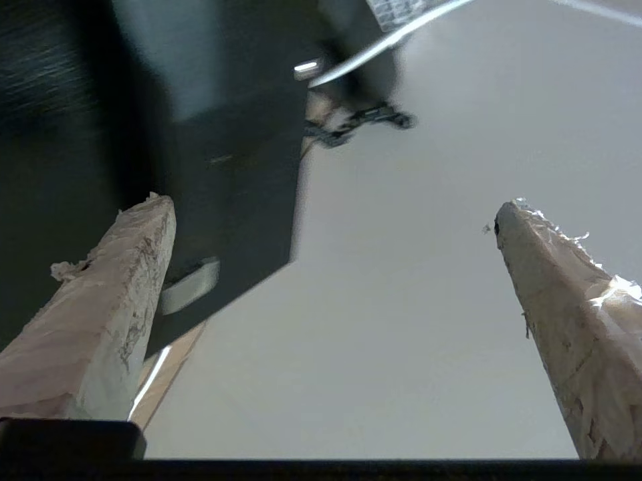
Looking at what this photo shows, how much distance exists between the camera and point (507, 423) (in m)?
0.40

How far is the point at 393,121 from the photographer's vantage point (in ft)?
1.58

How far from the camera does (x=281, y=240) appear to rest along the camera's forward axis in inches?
10.69

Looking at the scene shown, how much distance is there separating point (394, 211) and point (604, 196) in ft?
0.62

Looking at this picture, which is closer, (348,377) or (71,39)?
(71,39)

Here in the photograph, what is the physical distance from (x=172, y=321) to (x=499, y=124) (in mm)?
365

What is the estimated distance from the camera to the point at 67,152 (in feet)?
0.46

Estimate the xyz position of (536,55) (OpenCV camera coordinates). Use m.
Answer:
(0.209, -0.180, 0.426)

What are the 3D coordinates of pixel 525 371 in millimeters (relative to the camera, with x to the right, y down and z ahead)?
(187, 120, 401)

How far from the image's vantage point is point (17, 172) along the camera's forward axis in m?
0.13

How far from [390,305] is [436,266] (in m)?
0.06

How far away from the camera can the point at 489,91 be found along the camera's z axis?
1.448 ft

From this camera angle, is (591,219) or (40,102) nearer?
(40,102)

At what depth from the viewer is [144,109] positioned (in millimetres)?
151

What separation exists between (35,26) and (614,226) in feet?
1.42

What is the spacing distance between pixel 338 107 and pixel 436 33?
0.14m

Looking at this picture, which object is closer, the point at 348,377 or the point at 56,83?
the point at 56,83

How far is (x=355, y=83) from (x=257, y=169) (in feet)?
0.83

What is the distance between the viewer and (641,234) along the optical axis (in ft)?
1.23

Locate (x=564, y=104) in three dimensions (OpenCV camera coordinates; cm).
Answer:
(22.7, -12.8, 41.1)

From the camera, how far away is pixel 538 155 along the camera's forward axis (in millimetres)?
416
